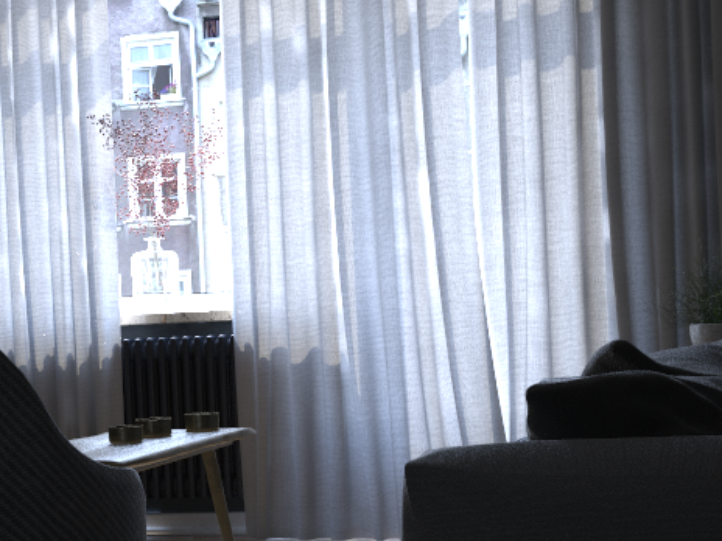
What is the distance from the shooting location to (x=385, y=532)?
4767 mm

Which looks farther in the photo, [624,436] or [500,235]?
[500,235]

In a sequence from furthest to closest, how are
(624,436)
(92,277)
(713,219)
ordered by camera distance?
(92,277) → (713,219) → (624,436)

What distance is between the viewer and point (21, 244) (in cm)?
513

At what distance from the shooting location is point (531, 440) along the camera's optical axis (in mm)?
1720

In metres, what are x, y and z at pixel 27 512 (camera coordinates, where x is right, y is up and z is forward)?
(-0.38, -0.28, 1.55)

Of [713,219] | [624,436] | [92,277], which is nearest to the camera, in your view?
[624,436]

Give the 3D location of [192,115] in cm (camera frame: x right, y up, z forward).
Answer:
(-66, 60, 542)

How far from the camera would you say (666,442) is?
61.1 inches

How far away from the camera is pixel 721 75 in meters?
4.60

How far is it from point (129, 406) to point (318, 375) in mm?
731

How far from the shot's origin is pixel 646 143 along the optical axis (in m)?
4.69

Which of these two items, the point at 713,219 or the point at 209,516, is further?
the point at 209,516

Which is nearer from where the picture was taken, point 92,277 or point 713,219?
point 713,219

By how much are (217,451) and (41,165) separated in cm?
125

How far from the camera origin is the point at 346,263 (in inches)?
190

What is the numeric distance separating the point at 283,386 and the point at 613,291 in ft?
3.93

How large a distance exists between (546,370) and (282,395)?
3.09 ft

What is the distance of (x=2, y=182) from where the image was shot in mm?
5158

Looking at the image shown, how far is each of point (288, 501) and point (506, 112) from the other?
1.56 m

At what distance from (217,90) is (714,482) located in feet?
13.6

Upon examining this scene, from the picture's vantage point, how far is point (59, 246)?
199 inches

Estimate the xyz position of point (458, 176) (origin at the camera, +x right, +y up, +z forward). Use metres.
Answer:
(0.33, 0.32, 4.78)
